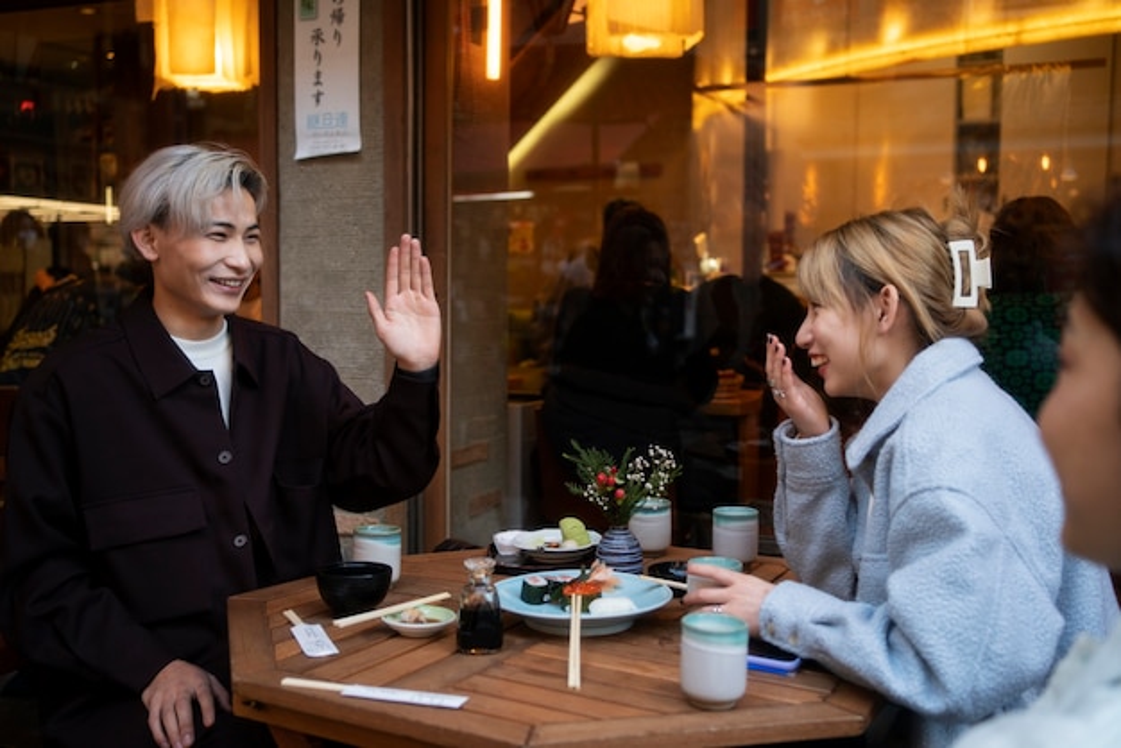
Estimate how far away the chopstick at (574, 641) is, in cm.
172.1
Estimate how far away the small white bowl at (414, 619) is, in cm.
185.3
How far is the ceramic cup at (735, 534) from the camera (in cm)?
235.4
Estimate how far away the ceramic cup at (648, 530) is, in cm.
244.2
